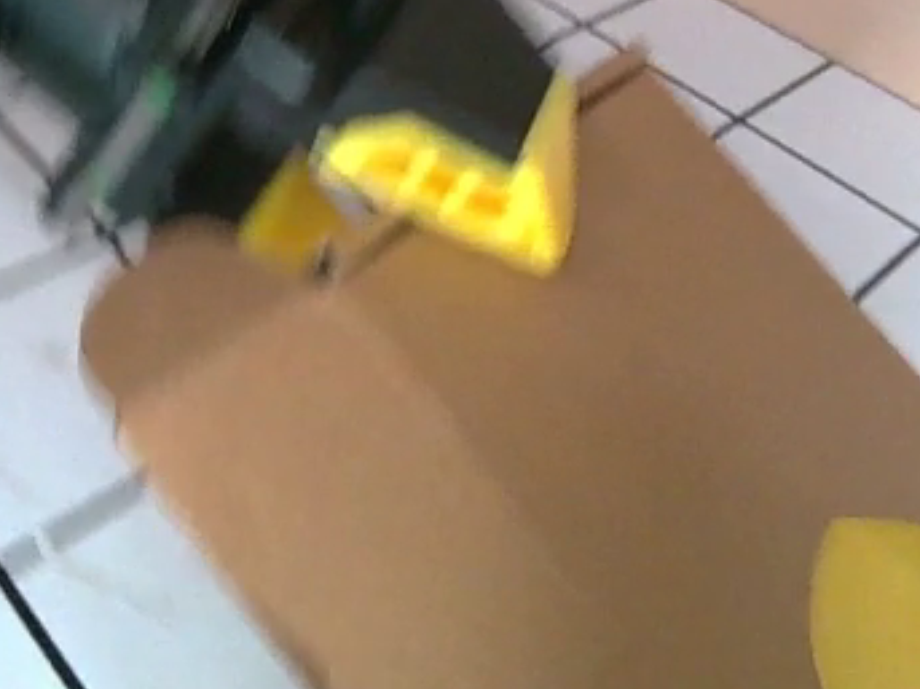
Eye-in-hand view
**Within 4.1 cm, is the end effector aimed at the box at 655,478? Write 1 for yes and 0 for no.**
0

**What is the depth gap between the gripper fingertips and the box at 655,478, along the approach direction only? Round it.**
10 cm

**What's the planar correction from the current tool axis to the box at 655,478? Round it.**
6 cm right / 7 cm down

